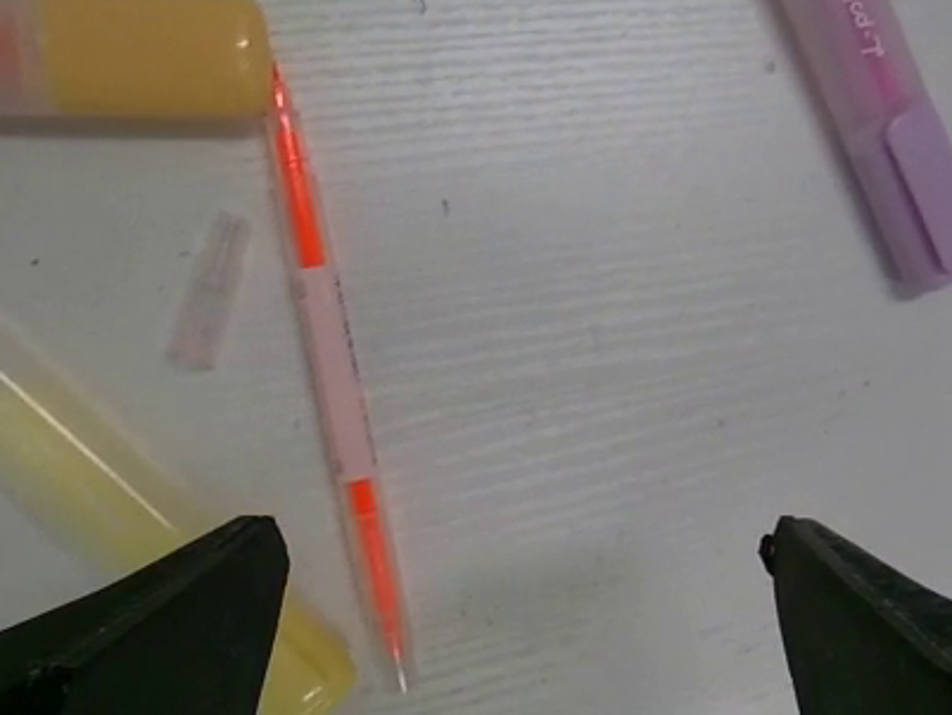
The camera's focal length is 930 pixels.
Seen through the front of a slide of this image, which side holds the orange marker at (x=34, y=53), left or right?
Answer:
left
Does moving the yellow marker at (x=105, y=504) to the image centre require increasing its x-coordinate?
Answer:
yes
If the pink marker at (x=865, y=65) and the yellow marker at (x=105, y=504) swapped places, would the pink marker at (x=865, y=65) end up farther right in the picture?
Answer:
no
Looking at this photo, which side of the orange marker at (x=34, y=53) holds the pink marker at (x=865, y=65), right or left?
Answer:
right
Reading the picture as a north-up map, is the orange marker at (x=34, y=53) further north than the yellow marker at (x=105, y=504)?
Answer:
yes
